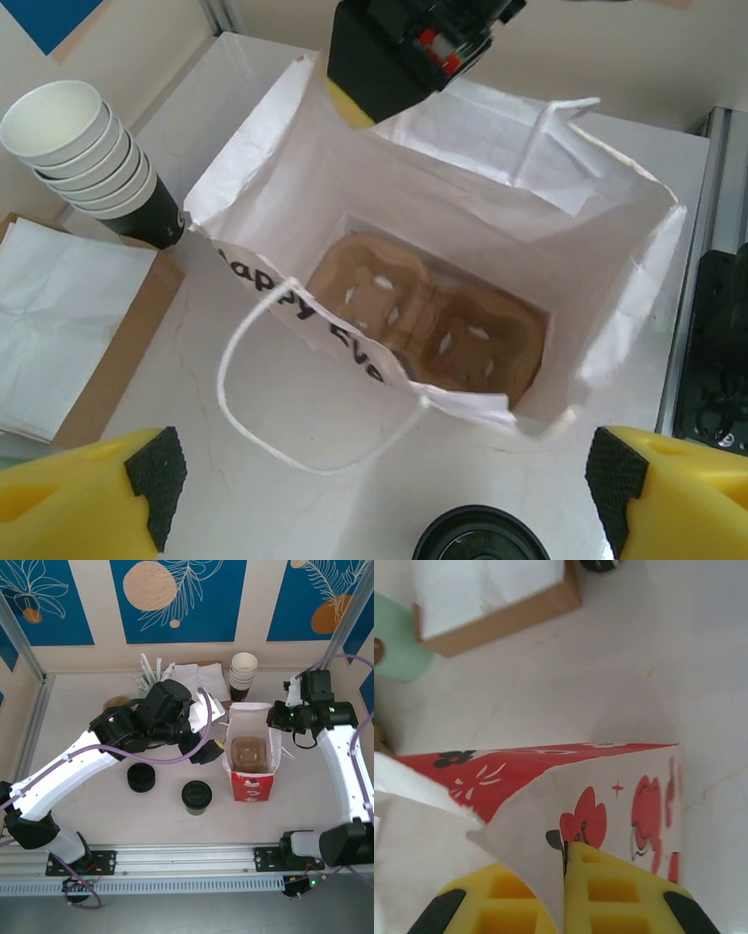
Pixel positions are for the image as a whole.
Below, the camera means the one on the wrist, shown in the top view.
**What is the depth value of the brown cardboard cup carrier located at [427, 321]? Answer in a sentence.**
The camera sees the brown cardboard cup carrier located at [427, 321] at a depth of 39.6 centimetres.

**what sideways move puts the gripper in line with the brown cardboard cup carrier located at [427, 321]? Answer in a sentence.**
The side offset from the fingertips to the brown cardboard cup carrier located at [427, 321] works out to 4.2 centimetres right.

